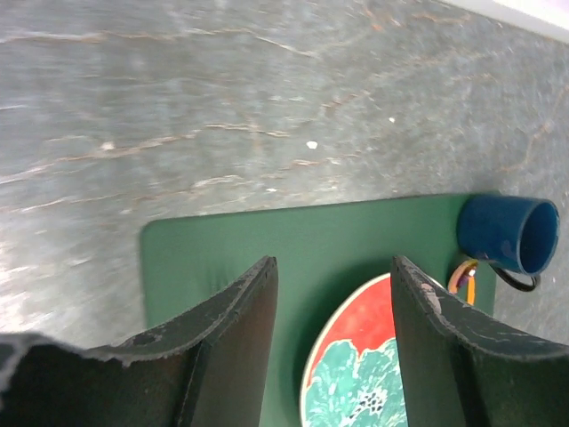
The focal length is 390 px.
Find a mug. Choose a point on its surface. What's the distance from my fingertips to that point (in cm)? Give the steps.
Where the fingertips would meet: at (332, 263), depth: about 14.9 cm
Mug: at (508, 224), depth: about 42.0 cm
Ahead = object depth - fingertip depth = 42.0 - 14.9 = 27.1 cm
Right of the fingertips: about 18.9 cm
Down from the fingertips: about -0.8 cm
Straight-line distance = sqrt(ahead^2 + right^2 + down^2) = sqrt(27.1^2 + 18.9^2 + (-0.8)^2) = 33.0 cm
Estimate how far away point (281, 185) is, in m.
0.33
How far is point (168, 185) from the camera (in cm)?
27.7
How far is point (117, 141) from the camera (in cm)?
25.4
